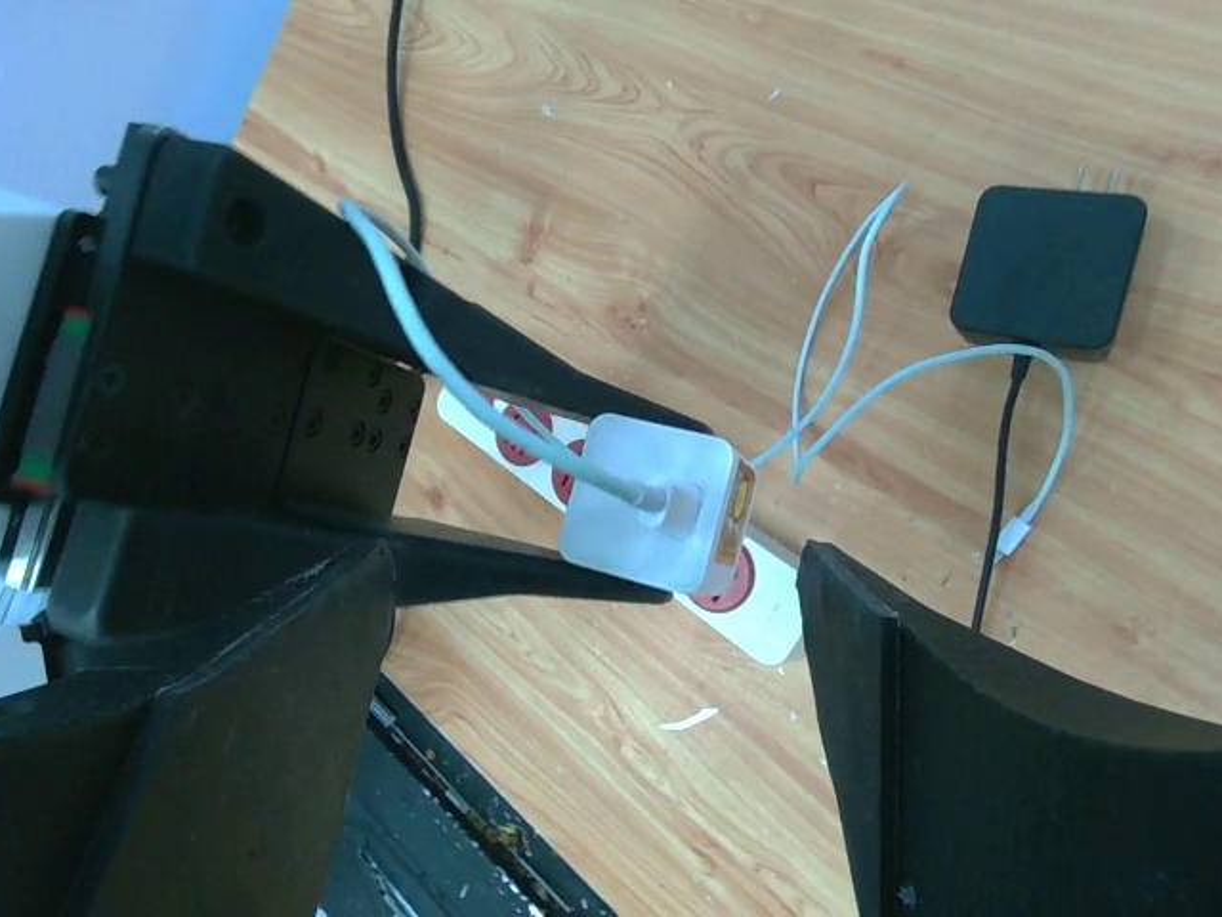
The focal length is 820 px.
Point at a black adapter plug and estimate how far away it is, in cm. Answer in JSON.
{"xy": [1053, 247], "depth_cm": 32.9}
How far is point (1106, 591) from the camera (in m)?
0.335
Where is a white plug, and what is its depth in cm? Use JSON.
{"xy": [671, 545], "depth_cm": 16.3}
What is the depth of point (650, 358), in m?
0.449
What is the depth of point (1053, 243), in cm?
32.9
